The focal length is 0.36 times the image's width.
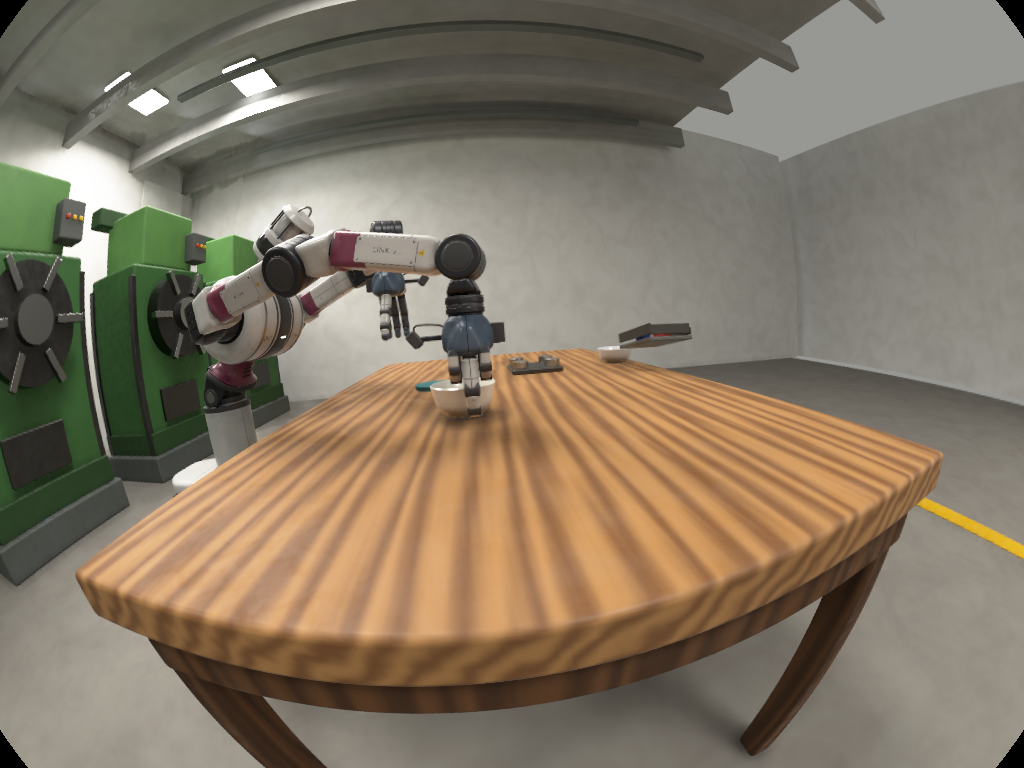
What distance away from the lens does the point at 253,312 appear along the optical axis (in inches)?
29.92

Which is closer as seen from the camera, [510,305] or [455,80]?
[455,80]

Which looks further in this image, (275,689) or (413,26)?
(413,26)

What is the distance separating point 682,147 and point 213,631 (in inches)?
295.74

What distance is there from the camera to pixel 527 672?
185 mm

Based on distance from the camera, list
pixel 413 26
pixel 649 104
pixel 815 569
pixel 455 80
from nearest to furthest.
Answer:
pixel 815 569 → pixel 413 26 → pixel 455 80 → pixel 649 104

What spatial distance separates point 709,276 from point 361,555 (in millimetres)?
6830

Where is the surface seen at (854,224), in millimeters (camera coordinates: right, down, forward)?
(6301, -2934, 4326)

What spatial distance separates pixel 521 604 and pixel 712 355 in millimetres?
6792

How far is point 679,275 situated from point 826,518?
6293 mm

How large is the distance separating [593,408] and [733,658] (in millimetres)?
875

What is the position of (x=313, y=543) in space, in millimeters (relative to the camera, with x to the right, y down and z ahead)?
(-170, 137, 268)

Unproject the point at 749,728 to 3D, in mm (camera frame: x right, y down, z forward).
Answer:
(519, 753, 439)

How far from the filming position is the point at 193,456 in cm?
240.8

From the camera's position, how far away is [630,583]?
210 mm

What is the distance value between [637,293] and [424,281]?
17.738 feet

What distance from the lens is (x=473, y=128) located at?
455.0 centimetres

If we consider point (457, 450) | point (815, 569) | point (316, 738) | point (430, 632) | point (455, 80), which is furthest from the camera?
point (455, 80)

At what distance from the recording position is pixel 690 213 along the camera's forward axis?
5490mm

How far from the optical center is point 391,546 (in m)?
0.270

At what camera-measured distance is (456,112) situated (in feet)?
13.837

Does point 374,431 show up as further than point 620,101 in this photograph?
No

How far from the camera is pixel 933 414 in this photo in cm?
197.4
